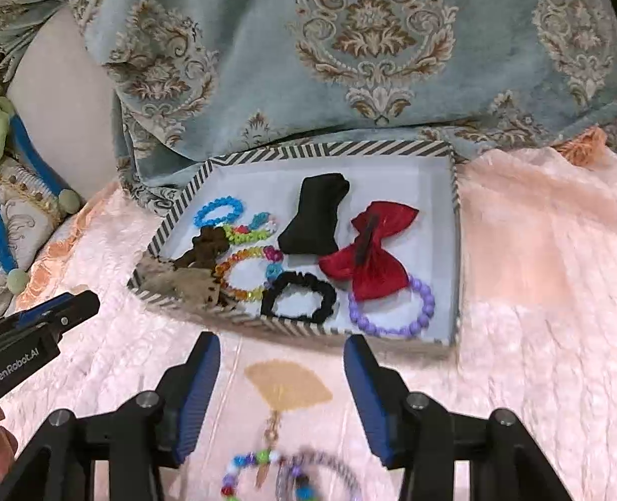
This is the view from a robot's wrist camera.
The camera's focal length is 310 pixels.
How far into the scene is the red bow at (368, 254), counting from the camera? 25.9 centimetres
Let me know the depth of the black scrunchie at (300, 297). 27.4 centimetres
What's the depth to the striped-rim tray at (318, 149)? 36.8 centimetres
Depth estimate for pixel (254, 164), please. 41.1 centimetres
